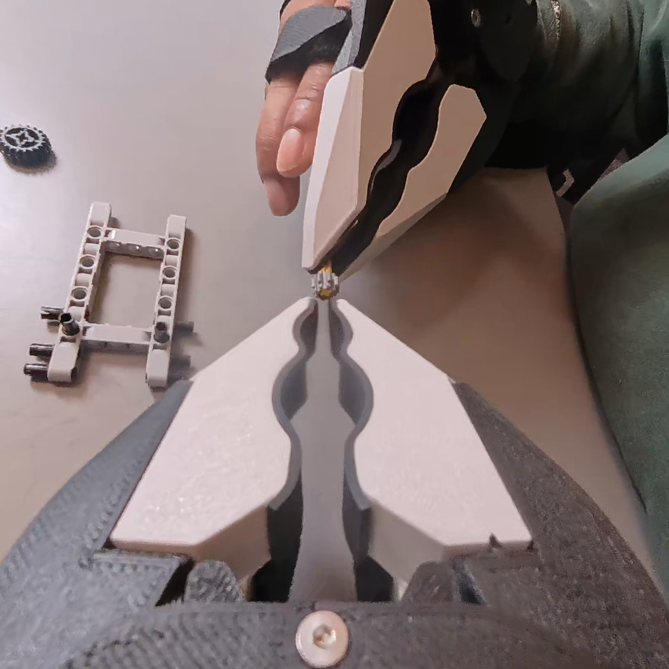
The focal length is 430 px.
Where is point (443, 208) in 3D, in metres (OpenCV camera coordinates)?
(0.071, -0.083, 0.289)

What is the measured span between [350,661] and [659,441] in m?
0.220

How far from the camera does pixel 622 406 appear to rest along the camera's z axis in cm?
22.6

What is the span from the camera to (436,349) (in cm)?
22.7

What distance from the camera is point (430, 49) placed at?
0.521 ft

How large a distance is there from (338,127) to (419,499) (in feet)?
0.390

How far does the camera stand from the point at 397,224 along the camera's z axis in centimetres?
15.7

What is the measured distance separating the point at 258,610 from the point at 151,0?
14.81 inches

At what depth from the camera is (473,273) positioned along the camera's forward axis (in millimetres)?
266

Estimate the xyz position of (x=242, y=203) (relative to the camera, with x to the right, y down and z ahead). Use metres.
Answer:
(-0.050, -0.070, 0.233)

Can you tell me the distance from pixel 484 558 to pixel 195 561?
0.042 meters

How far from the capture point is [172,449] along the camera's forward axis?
7.8cm

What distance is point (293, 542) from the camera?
0.514 ft

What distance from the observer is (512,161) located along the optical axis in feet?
1.096

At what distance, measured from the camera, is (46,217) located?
0.627 ft

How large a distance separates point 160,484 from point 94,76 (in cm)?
26.5

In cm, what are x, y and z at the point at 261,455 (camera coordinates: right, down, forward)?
(-1.3, 2.2, 7.7)
